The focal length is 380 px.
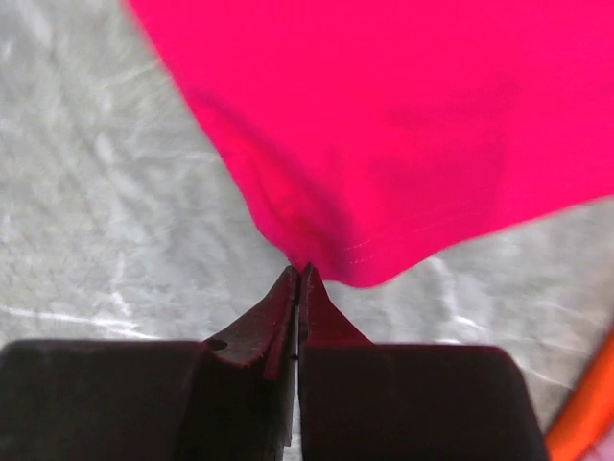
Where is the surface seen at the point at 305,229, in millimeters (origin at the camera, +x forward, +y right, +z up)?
(151, -4, 0)

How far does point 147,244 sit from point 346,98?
93 millimetres

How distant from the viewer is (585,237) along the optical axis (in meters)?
0.168

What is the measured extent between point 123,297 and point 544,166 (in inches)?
7.07

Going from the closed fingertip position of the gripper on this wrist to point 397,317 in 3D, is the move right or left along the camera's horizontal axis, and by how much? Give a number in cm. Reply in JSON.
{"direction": "right", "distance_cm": 4.5}

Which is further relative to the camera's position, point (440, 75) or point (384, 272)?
point (384, 272)

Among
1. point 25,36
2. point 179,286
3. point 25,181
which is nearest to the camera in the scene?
point 25,36

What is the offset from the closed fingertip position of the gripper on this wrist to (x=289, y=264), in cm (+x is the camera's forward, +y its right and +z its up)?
(0.9, -0.5, 0.3)

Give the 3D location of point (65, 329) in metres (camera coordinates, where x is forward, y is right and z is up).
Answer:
(0.164, -0.110, -0.045)

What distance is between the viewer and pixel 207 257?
0.501 ft

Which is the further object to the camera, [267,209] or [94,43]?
[267,209]

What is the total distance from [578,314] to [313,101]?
0.578 feet

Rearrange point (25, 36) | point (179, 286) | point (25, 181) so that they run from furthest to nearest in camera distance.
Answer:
point (179, 286) > point (25, 181) > point (25, 36)

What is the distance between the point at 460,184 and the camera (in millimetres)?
148

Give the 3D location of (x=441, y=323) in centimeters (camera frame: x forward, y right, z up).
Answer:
(18.7, 6.3, -4.7)

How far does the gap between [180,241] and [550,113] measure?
0.147 m

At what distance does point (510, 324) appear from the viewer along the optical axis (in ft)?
0.630

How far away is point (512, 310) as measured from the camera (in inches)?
7.37

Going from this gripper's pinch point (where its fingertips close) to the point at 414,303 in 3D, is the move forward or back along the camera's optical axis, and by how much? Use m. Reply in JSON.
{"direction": "forward", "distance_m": 0.029}

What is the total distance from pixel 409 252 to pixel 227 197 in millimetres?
78

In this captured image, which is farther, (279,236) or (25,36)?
(279,236)

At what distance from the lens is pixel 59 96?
117 mm

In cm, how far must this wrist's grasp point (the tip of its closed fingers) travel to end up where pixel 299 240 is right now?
1.4

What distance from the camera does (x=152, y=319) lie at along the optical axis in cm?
16.6

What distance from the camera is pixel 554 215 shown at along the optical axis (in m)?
0.160

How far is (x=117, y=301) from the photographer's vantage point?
0.159 metres

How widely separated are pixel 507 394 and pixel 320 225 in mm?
121
